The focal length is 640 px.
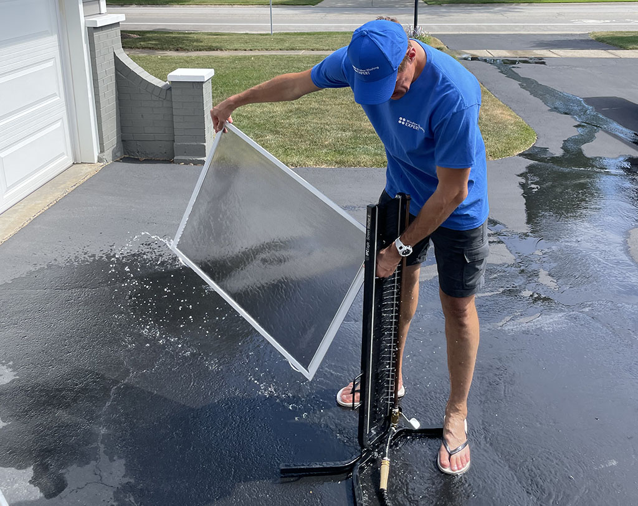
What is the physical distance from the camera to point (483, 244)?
3.02 meters

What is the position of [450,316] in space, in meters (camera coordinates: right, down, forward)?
(0.65, 0.31, 3.13)

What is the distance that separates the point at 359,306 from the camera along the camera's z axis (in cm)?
482

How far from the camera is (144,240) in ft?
18.9

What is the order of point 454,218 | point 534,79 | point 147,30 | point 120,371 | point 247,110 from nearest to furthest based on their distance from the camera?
point 454,218 < point 120,371 < point 247,110 < point 534,79 < point 147,30

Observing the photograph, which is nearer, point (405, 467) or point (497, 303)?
point (405, 467)

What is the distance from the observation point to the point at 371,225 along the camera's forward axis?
2.66 metres

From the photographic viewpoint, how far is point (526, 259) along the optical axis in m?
5.54

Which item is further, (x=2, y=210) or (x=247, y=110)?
(x=247, y=110)

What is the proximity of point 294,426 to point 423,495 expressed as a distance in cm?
81

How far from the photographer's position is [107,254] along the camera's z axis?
17.9 ft

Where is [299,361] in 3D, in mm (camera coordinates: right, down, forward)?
(-92, 523, 3072)

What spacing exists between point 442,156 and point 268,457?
5.86 ft

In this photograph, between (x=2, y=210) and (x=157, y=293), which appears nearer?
(x=157, y=293)

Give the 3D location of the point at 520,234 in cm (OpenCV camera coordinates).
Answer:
(191, -17, 603)

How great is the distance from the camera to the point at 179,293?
16.1 ft

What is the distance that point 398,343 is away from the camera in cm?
307

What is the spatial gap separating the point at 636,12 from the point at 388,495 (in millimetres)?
29324

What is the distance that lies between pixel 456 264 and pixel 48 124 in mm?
5570

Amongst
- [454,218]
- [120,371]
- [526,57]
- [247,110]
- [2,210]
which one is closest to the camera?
[454,218]

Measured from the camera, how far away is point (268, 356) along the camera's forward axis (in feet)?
13.6

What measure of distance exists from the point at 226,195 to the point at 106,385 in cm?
138

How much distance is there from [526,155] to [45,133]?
594 centimetres
